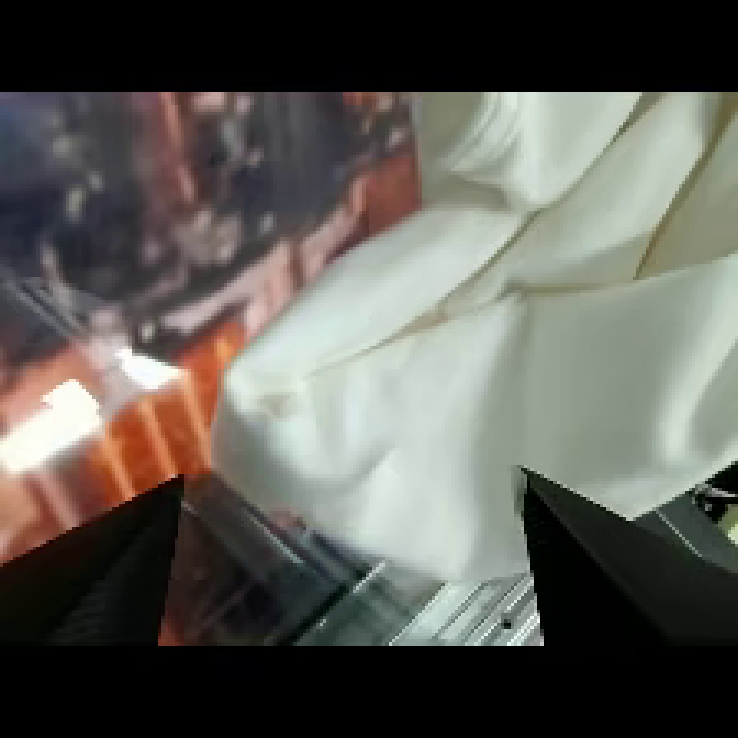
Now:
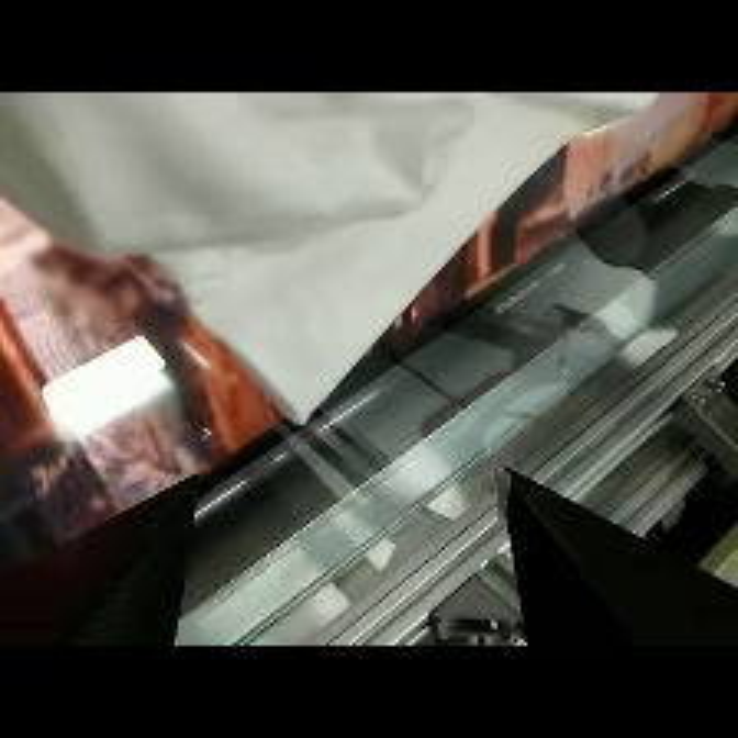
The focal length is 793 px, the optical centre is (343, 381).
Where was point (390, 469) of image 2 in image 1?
[412, 622]
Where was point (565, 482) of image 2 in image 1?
hidden
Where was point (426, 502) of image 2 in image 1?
[441, 638]
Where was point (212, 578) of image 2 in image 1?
out of view
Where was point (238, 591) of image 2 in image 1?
out of view
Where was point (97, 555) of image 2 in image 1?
on the gripper
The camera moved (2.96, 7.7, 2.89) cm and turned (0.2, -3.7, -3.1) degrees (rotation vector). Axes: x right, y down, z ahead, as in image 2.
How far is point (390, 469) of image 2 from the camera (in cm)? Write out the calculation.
Match in image 1: (412, 622)
Lens distortion: small
Without the rotation = (412, 622) rotated by (-0.2, 3.7, 3.1) degrees = (451, 632)
Parallax in y = 632 − 469 = 163 px
Pixels from centre = 632 − 381 = 251 px
Depth = (focal length × move down − pixels from centre × move ahead) ÷ parallax = (793 × 7.7 − 251 × 2.89) ÷ 163 = (6106.1 − 725.39) ÷ 163 = 5380.71 ÷ 163 = 33.0 cm
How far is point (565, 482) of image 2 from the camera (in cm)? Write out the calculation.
Match in image 1: hidden, so can't triangulate
Estimated depth ≈ 43.3 cm
